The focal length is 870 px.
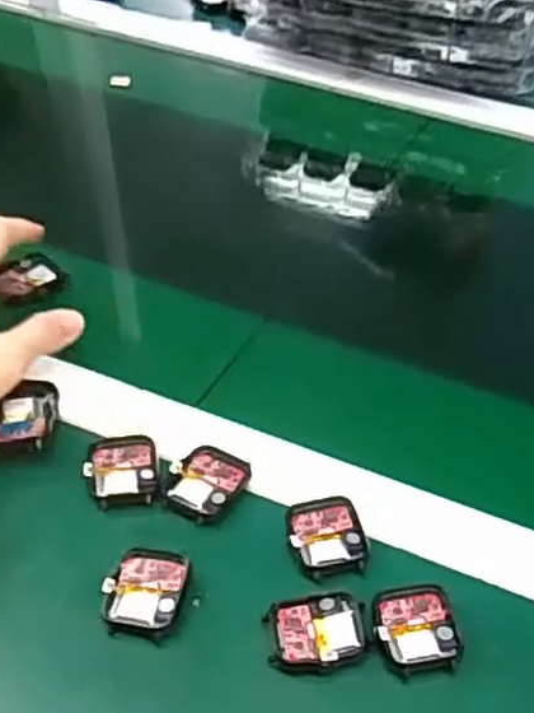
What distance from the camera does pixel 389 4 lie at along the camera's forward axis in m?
0.801

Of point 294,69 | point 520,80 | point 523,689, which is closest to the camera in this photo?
point 523,689

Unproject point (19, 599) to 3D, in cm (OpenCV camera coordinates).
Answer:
(-12.1, 12.0, 41.8)

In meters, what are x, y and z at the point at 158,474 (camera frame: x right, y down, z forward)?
(-0.058, 0.065, 0.468)

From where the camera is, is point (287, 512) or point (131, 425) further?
point (131, 425)

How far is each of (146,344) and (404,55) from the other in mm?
402

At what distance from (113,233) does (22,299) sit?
51.0cm

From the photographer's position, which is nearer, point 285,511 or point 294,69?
point 285,511

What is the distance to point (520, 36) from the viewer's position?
77.2 centimetres

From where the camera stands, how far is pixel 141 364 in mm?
565

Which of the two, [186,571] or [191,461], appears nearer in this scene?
[186,571]

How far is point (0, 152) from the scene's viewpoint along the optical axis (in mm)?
1699

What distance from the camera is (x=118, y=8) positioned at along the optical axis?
941 millimetres

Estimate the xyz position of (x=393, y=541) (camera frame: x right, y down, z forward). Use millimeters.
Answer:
(65, 96, 433)

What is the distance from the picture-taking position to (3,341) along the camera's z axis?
1.604 ft

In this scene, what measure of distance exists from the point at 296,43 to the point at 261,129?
0.091 m

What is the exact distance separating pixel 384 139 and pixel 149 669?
62.3 cm

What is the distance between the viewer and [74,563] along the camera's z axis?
0.430 metres

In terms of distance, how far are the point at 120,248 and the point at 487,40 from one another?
0.511 m

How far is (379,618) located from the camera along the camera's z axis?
1.295 feet

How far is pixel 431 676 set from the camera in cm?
38.0

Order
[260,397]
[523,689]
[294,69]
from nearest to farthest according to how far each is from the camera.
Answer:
[523,689], [260,397], [294,69]

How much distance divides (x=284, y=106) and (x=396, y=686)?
2.183 feet
